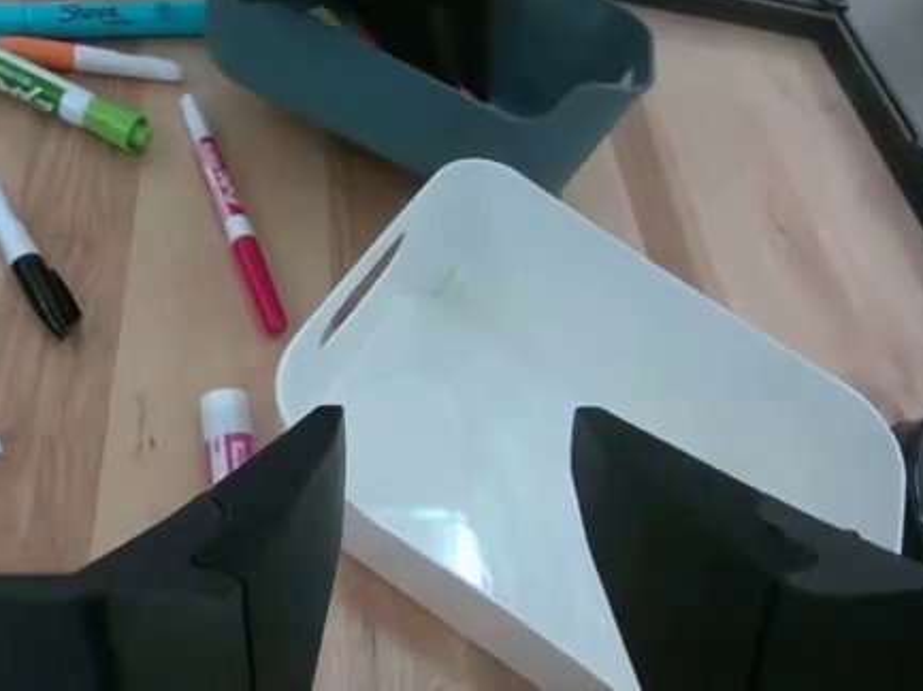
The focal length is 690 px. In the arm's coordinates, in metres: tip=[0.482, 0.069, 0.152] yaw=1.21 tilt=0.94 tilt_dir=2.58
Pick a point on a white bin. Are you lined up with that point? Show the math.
White bin: pixel (606, 350)
Spot straight below the gripper: (304, 597)
Offset right in the picture: about 0.117 m
Offset up in the picture: about 0.100 m
Picture right, in the arm's axes = (cos(yaw), sin(yaw)) = (cos(1.21), sin(1.21)) = (0.353, 0.936)
Picture up, in the arm's axes = (-sin(yaw), cos(yaw)) = (-0.936, 0.353)
Move = offset right * picture right + offset up * picture up = 0.117 * (0.353, 0.936) + 0.100 * (-0.936, 0.353) = (-0.052, 0.145) m
Goal = tip + move = (0.482, 0.069) + (-0.052, 0.145) = (0.430, 0.214) m
Length of the move = sqrt((-0.052)^2 + 0.145^2) = 0.154 m
Lined up (within 0.02 m)? 0.154 >= 0.02, so no
